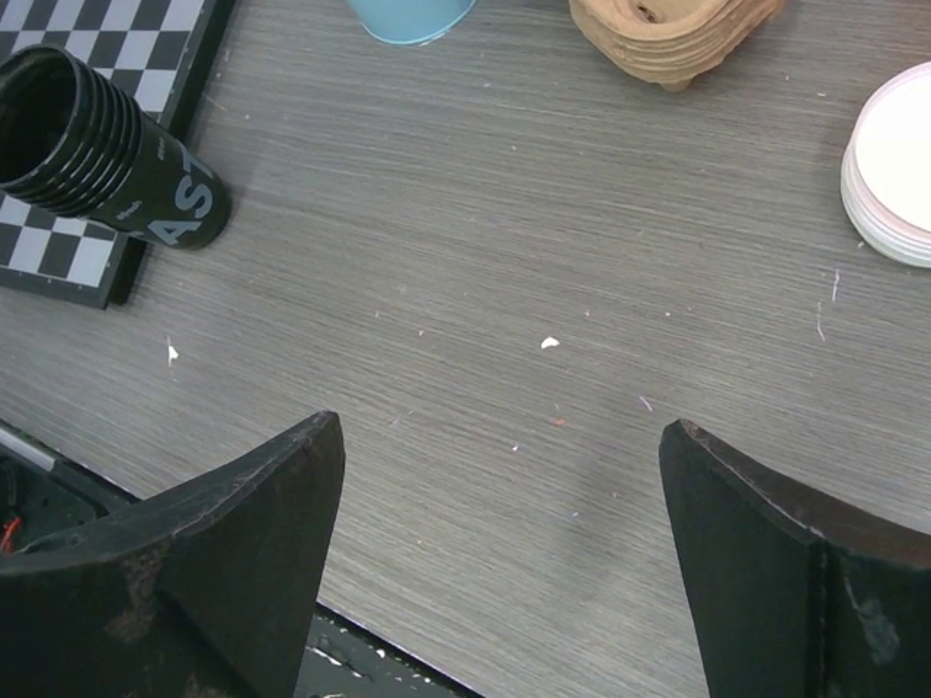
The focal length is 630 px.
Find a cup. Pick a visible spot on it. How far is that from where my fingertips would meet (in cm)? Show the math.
Where the fingertips would meet: at (500, 433), depth ≈ 14.9 cm
Cup: at (64, 144), depth ≈ 34.4 cm
Forward = object depth − fingertip depth = 34.4 − 14.9 = 19.5 cm
Right of the fingertips ≈ -24.5 cm
Down from the fingertips ≈ -13.6 cm
Total distance = √(forward² + right² + down²) = √(19.5² + (-24.5)² + (-13.6)²) = 34.1 cm
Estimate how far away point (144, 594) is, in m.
0.070
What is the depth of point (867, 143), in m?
0.287
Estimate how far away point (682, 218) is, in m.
0.355
